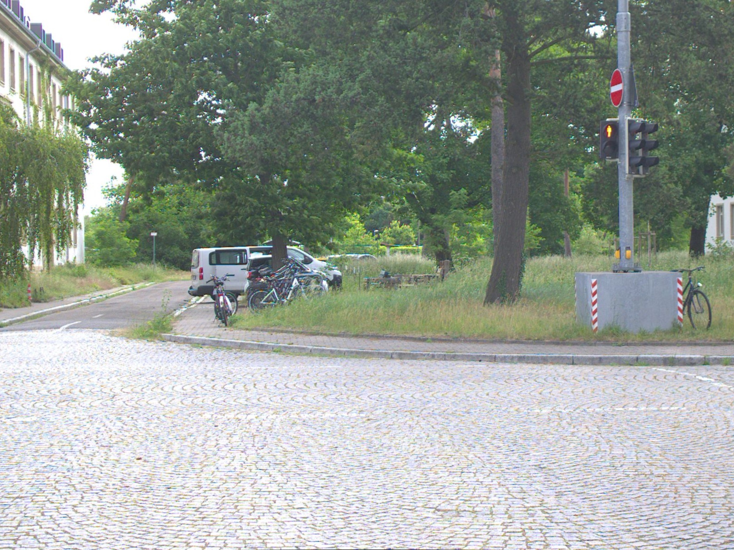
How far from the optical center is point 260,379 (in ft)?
60.3

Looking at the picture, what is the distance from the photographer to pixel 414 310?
31627 mm

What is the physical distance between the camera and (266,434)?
516 inches

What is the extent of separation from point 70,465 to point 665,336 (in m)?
14.3

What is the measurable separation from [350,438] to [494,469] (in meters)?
2.17

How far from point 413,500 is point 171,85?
36171mm

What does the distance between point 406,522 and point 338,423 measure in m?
5.12

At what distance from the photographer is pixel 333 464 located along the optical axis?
36.7 feet

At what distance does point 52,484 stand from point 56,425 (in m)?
3.61

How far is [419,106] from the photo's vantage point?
1283 inches

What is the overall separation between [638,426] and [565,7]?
15.8m

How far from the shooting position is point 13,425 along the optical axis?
45.4ft

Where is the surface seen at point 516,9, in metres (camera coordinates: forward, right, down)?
(29.67, 2.82, -4.99)

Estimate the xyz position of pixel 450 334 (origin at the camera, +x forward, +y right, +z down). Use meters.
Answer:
(25.70, 1.36, 0.96)

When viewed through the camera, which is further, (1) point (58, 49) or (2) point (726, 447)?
(1) point (58, 49)

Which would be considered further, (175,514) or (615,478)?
(615,478)

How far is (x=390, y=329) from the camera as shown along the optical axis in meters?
27.0

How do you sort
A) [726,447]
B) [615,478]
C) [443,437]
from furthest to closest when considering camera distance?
[443,437] → [726,447] → [615,478]

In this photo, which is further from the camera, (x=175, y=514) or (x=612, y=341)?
(x=612, y=341)

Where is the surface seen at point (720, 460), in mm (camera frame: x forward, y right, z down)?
(11313, 2536, 1327)

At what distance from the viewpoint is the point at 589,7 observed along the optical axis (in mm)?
27581

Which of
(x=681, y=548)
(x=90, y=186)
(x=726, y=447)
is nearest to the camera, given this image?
(x=681, y=548)

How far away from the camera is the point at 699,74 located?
32.4 metres
